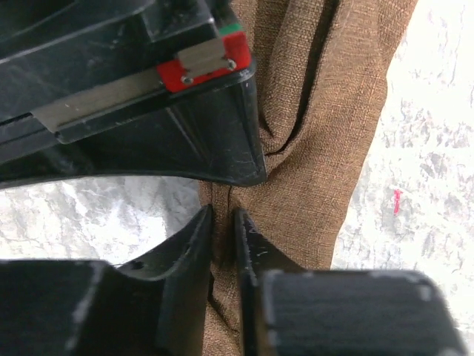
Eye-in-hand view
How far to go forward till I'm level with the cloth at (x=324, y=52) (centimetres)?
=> About 3.1 cm
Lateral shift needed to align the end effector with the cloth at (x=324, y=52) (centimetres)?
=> 4.1 cm to the right
